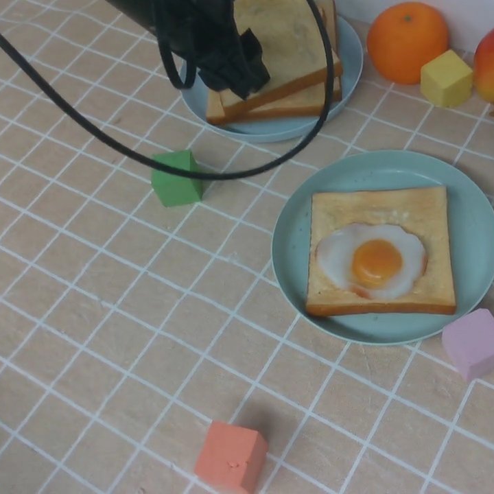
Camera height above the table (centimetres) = 45.0
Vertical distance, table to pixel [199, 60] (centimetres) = 12.6
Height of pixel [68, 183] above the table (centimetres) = 0.0
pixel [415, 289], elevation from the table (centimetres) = 2.1
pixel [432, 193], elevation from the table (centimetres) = 1.9
